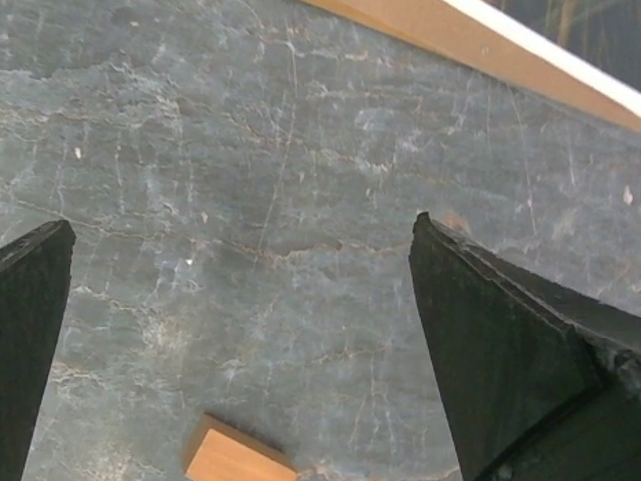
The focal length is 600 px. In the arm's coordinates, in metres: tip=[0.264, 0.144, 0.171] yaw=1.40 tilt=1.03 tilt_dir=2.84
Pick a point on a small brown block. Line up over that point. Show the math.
Small brown block: pixel (234, 465)
Where the gripper would land: (177, 236)
Error right in the image ≈ 0.025 m
Error up in the image ≈ -0.108 m
Image right, in the arm's axes = (cos(yaw), sin(yaw)) = (cos(1.40), sin(1.40)) = (0.170, 0.985)
Image up, in the arm's axes = (-sin(yaw), cos(yaw)) = (-0.985, 0.170)
Move = error right × image right + error up × image up = 0.025 × (0.170, 0.985) + (-0.108) × (-0.985, 0.170) = (0.111, 0.006) m
New position = tip + move = (0.264, 0.144) + (0.111, 0.006) = (0.375, 0.150) m
Distance to move = √(0.111² + 0.006²) = 0.111 m
Lined up already (within 0.02 m)? 0.111 ≥ 0.02, so no
